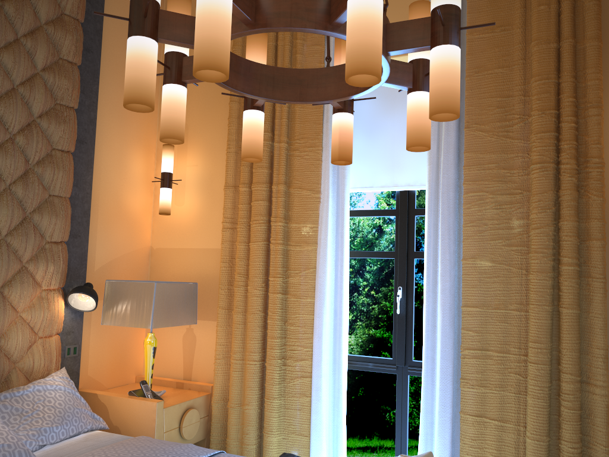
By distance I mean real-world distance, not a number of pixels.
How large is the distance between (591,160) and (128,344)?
3.36 m

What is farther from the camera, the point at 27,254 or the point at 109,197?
the point at 109,197

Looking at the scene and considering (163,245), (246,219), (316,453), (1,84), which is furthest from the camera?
(163,245)

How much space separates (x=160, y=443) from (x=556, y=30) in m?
3.19

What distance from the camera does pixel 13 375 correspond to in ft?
9.97

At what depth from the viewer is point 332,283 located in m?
3.51

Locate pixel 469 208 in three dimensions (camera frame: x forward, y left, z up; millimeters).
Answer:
(3153, -987, 185)

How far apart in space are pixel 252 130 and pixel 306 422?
213 cm

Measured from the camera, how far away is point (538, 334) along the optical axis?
2880 millimetres

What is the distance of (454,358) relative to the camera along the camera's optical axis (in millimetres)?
3121

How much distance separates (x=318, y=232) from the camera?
3.53 metres

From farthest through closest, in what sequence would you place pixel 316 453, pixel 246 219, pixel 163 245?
pixel 163 245, pixel 246 219, pixel 316 453

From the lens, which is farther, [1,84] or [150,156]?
[150,156]

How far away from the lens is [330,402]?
3.47 meters

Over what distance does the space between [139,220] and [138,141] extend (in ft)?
2.01

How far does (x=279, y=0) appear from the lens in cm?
143

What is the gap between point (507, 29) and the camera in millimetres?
3158

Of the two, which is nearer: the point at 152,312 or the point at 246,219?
the point at 152,312

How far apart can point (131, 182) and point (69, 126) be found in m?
0.76

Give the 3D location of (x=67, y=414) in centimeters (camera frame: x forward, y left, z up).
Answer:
(296, 133, -98)

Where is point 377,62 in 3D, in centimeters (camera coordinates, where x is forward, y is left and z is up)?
(123, -17, 42)

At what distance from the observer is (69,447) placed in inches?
112

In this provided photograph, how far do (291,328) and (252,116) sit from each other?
5.90ft
